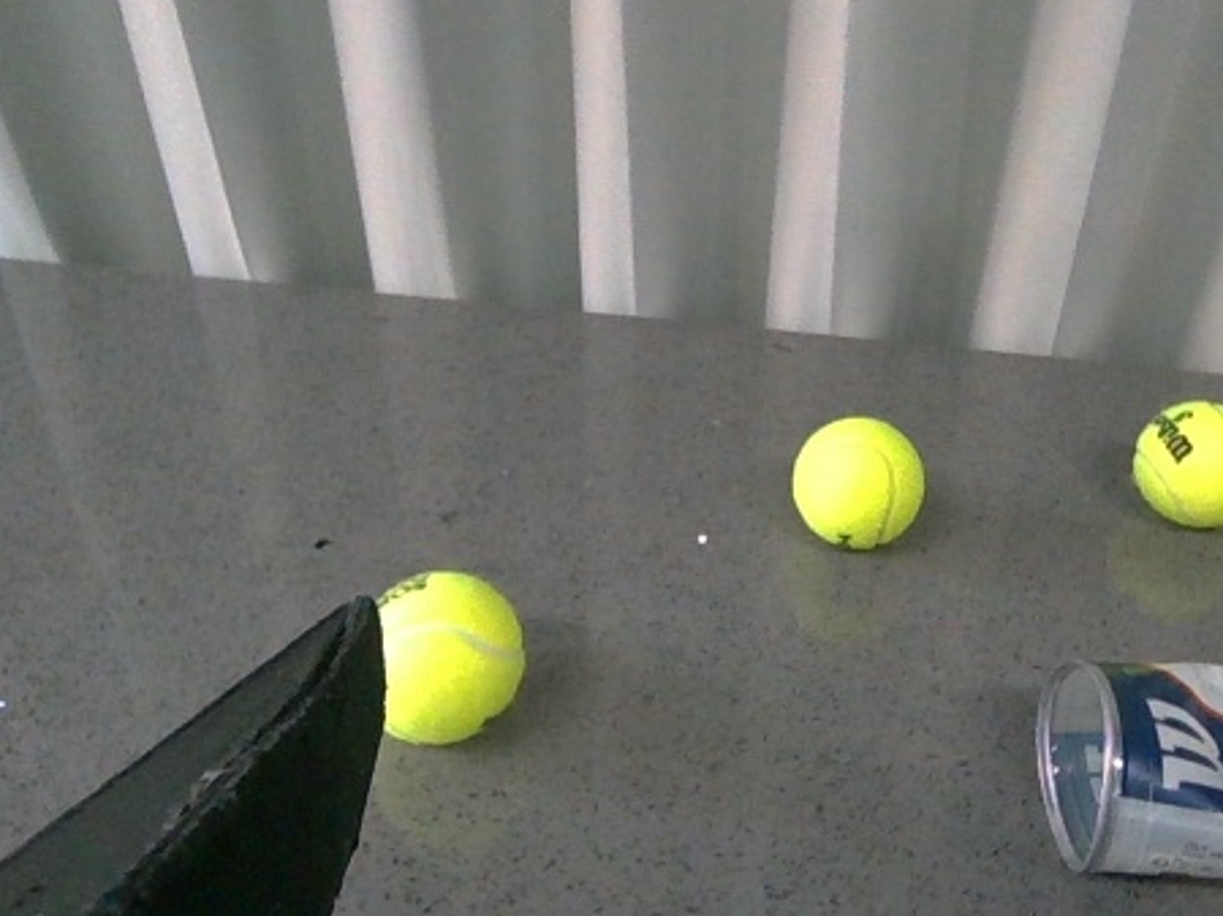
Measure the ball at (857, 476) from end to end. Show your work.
True size ≈ 6.5 cm
Endpoints: (857, 417), (857, 547)
Apparent size = 547 - 417 = 130 px
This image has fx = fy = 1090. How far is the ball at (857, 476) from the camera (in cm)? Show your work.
Distance from the camera = focal length * true size / apparent size = 1090 * 6.5 / 130 = 54.5 cm
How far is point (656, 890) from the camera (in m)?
0.383
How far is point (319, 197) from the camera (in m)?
0.786
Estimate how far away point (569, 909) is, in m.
0.375
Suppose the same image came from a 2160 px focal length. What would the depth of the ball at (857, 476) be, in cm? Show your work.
Distance from the camera = focal length * true size / apparent size = 2160 * 6.5 / 130 = 108.0 cm
